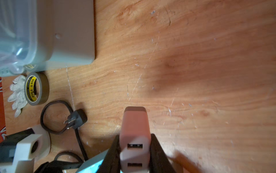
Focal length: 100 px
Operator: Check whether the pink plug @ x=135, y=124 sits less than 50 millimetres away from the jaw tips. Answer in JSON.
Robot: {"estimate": true}
